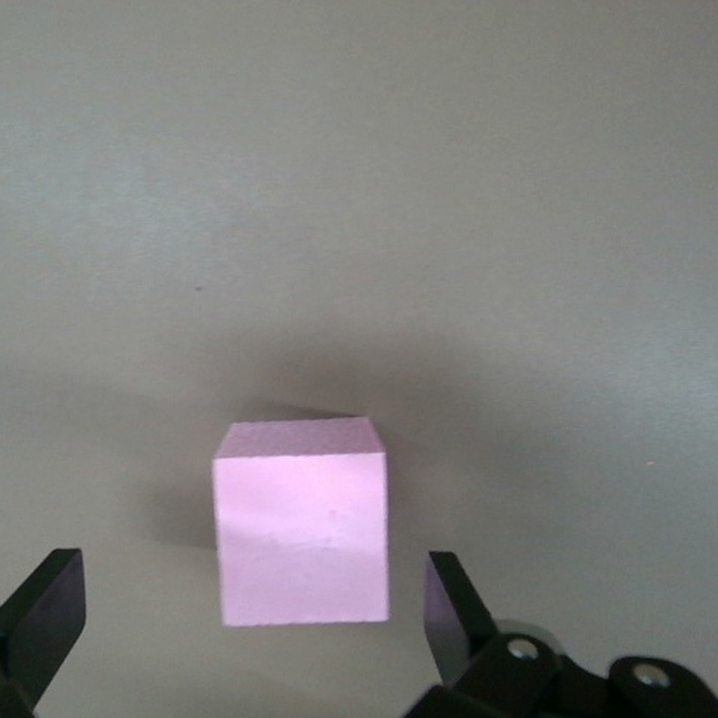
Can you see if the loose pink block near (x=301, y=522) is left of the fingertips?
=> No
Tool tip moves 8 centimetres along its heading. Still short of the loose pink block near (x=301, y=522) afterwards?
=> No
